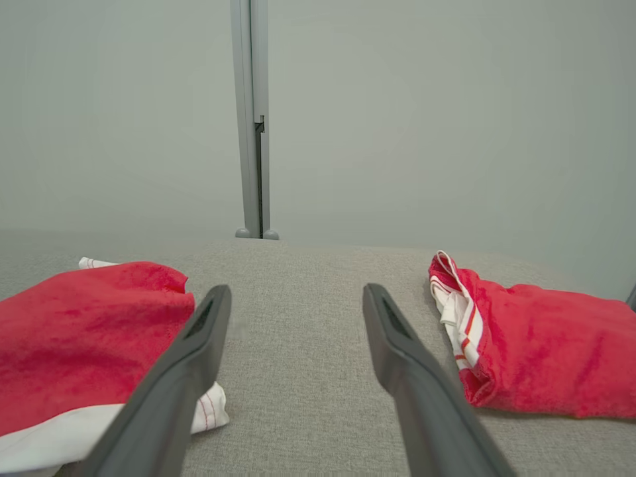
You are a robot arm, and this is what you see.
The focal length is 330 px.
[INFO] measured depth of pixel (6,46): 69.2 cm
[INFO] pixel (191,387) depth (from camera): 7.1 cm
[INFO] pixel (423,308) to pixel (436,190) dist: 54.8 cm
[INFO] Distance (pixel (6,46), pixel (248,159)): 60.1 cm
[INFO] pixel (423,308)-to-pixel (248,159) depth gap: 46.4 cm
[INFO] distance camera to pixel (562,28): 71.4 cm
[INFO] pixel (305,42) distance to camera: 72.1 cm
[INFO] pixel (436,190) camera depth: 81.5 cm
